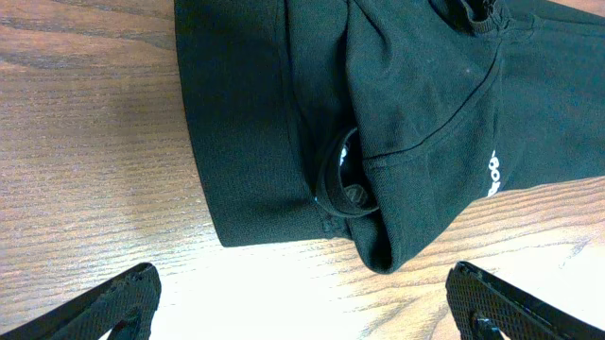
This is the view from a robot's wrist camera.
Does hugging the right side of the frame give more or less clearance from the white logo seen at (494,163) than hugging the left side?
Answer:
less
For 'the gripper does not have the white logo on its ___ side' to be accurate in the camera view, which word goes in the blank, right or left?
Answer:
left
